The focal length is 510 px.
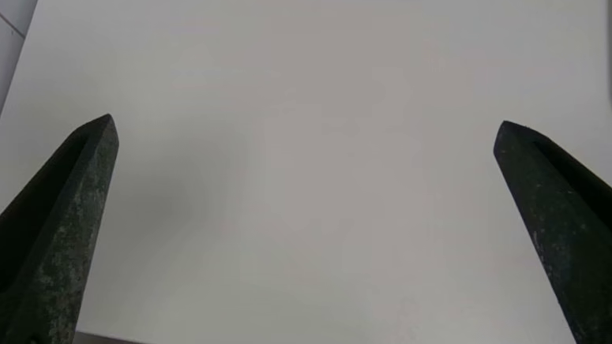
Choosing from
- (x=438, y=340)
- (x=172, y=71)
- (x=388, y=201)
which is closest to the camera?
(x=438, y=340)

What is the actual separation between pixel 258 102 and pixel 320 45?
0.061 metres

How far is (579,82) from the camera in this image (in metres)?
0.352

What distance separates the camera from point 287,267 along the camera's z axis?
322mm

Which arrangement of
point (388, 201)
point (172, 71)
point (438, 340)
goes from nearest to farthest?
1. point (438, 340)
2. point (388, 201)
3. point (172, 71)

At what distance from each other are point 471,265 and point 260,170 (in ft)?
0.475

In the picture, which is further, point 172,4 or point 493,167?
point 172,4

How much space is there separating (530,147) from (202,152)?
10.05 inches

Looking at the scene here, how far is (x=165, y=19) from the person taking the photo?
1.195ft

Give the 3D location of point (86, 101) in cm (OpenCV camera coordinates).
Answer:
(-15.6, -5.0, 34.8)

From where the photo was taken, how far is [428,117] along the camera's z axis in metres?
0.346

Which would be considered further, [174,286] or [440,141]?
[440,141]

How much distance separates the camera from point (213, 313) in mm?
314

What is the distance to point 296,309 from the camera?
31.5 centimetres

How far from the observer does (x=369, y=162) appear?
13.32 inches

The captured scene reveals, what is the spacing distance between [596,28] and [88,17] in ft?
1.194

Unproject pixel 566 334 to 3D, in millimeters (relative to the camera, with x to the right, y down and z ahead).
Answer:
(153, 95, 314)

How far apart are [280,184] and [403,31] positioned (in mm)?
139

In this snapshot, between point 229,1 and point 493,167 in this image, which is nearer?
point 493,167

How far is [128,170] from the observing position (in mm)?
336

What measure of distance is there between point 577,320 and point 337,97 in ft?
0.868

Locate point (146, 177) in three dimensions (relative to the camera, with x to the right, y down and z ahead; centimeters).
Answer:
(-10.7, 0.3, 33.5)

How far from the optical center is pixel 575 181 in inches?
4.01
